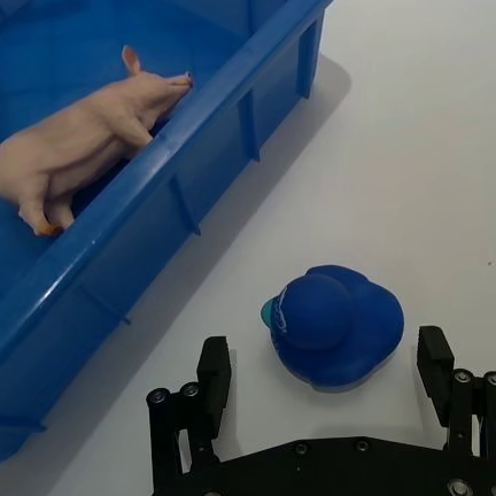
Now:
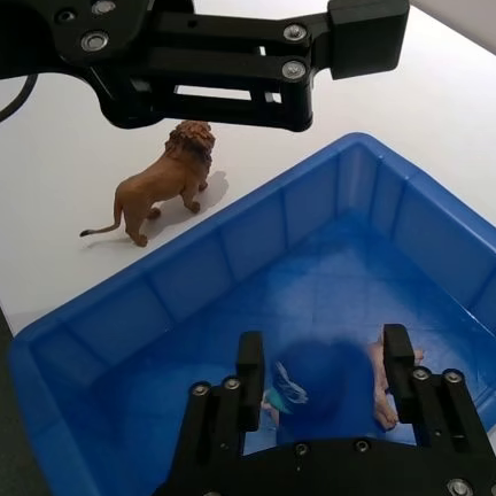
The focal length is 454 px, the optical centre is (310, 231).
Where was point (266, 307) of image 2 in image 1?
out of view
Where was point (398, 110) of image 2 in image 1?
out of view
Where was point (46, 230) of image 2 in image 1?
out of view
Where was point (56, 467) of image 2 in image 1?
out of view
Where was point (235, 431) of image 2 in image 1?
on the gripper
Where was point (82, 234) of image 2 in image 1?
out of view
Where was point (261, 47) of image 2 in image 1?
moved
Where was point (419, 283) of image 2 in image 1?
[187, 23]
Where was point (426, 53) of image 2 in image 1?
out of view
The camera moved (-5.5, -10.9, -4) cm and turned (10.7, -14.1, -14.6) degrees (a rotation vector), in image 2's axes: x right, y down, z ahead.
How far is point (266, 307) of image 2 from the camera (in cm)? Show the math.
Same point in image 1: out of view, so can't triangulate
Depth ≈ 30.5 cm
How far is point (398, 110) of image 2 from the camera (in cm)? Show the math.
Same point in image 1: out of view, so can't triangulate
Depth ≈ 42.4 cm
